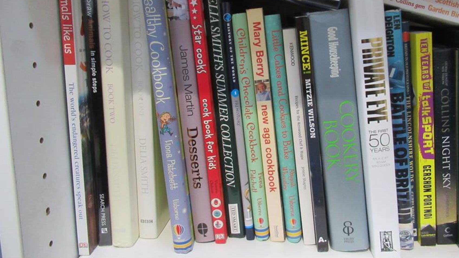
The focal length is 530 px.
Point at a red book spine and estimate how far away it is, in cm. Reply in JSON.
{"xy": [207, 106], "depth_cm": 50.2}
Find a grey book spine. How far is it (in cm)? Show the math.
Location: (339, 130)
Edges: (327, 11), (350, 248)
Apparent span = sqrt((350 - 327)**2 + (248 - 11)**2) = 238 px
Actual span ~ 21.9 cm
Distance = focal length * actual span / apparent span = 530 * 21.9 / 238 = 48.8 cm
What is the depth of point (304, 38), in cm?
48.0
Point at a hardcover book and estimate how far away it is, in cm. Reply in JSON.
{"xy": [76, 90], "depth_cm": 48.6}
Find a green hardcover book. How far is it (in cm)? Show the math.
Location: (282, 127)
Edges: (271, 15), (295, 241)
Apparent span = sqrt((295 - 271)**2 + (241 - 15)**2) = 227 px
Actual span ~ 21.4 cm
Distance = focal length * actual span / apparent span = 530 * 21.4 / 227 = 50.0 cm
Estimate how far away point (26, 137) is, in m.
0.431
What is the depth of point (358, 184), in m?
0.490
